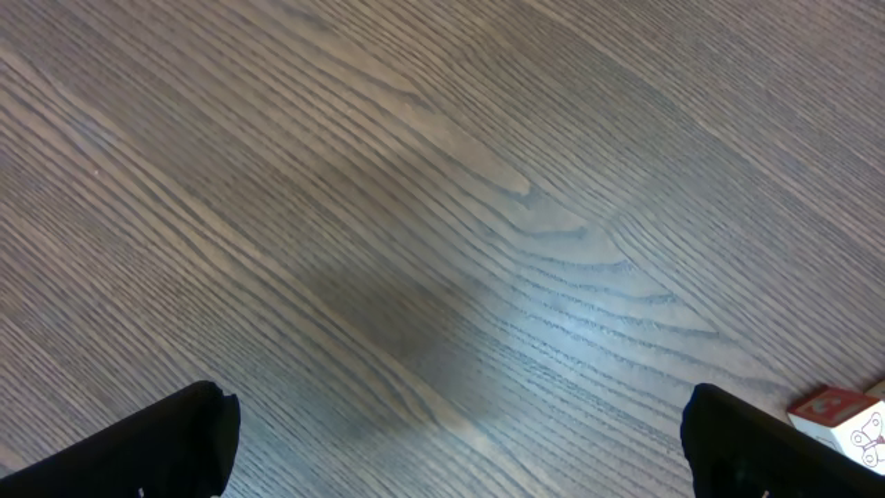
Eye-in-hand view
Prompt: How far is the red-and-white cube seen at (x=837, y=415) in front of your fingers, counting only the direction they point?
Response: 9 cm

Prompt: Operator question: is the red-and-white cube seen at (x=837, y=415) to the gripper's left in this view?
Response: No

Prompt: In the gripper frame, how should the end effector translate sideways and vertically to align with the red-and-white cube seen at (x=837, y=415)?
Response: Right: 20 cm and down: 10 cm

